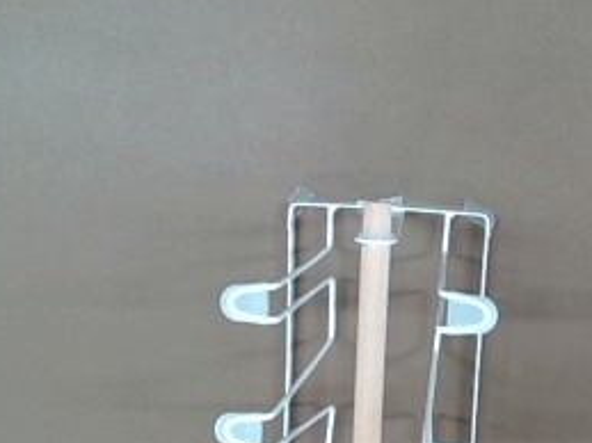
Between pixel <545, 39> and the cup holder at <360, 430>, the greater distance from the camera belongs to pixel <545, 39>.
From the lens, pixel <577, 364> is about 57.9 cm away.
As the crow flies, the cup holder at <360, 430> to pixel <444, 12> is 28.7 cm.
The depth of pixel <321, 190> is 59.6 cm.
